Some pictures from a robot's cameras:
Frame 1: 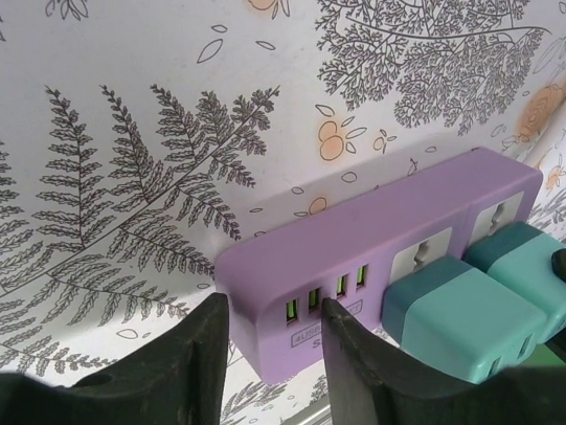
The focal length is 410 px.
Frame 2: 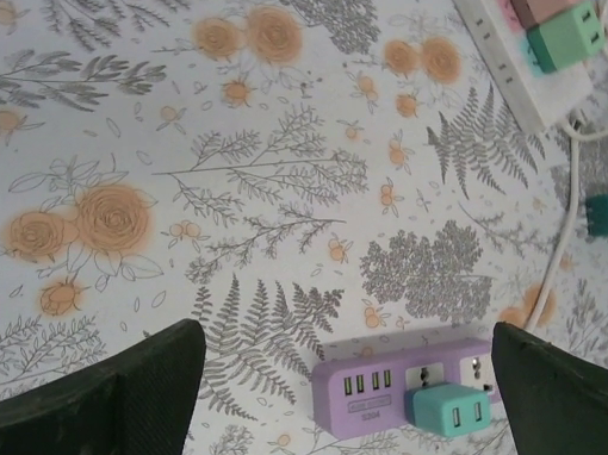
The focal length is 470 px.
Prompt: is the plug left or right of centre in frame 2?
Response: Right.

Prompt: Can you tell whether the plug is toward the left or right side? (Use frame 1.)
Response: Right.

